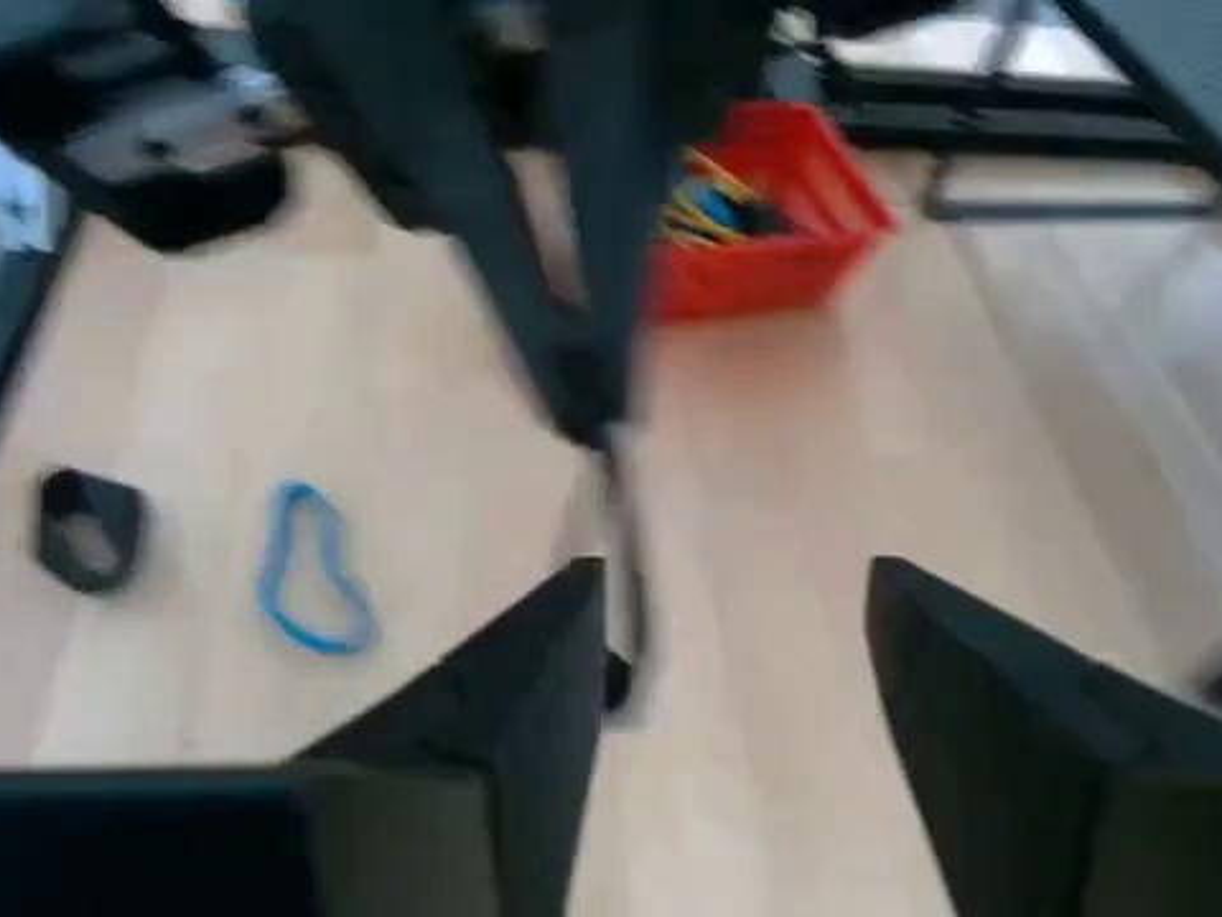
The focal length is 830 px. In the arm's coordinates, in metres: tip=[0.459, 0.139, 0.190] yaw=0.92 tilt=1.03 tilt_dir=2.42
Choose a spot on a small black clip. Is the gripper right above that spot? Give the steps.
Small black clip: pixel (80, 497)
Going straight down, the gripper lands at: (631, 891)
Offset right in the picture ≈ -0.210 m
Offset up in the picture ≈ 0.119 m
Picture right, in the arm's axes = (cos(yaw), sin(yaw)) = (cos(0.92), sin(0.92)) = (0.606, 0.796)
Picture up, in the arm's axes = (-sin(yaw), cos(yaw)) = (-0.796, 0.606)
Move = offset right · picture right + offset up · picture up = -0.210 · (0.606, 0.796) + 0.119 · (-0.796, 0.606) = (-0.222, -0.095) m
Target = tip + move = (0.459, 0.139) + (-0.222, -0.095) = (0.237, 0.044) m
Distance to move = √((-0.222)² + (-0.095)²) = 0.241 m
Lined up (within 0.02 m)? 0.241 ≥ 0.02, so no
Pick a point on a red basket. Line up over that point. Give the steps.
Red basket: pixel (782, 151)
Going straight down, the gripper lands at: (631, 891)
Offset right in the picture ≈ 0.072 m
Offset up in the picture ≈ 0.381 m
Picture right, in the arm's axes = (cos(yaw), sin(yaw)) = (cos(0.92), sin(0.92)) = (0.606, 0.796)
Picture up, in the arm's axes = (-sin(yaw), cos(yaw)) = (-0.796, 0.606)
Move = offset right · picture right + offset up · picture up = 0.072 · (0.606, 0.796) + 0.381 · (-0.796, 0.606) = (-0.260, 0.288) m
Target = tip + move = (0.459, 0.139) + (-0.260, 0.288) = (0.199, 0.427) m
Distance to move = √((-0.260)² + 0.288²) = 0.388 m
Lined up to begin with (within 0.02 m)? 0.388 ≥ 0.02, so no
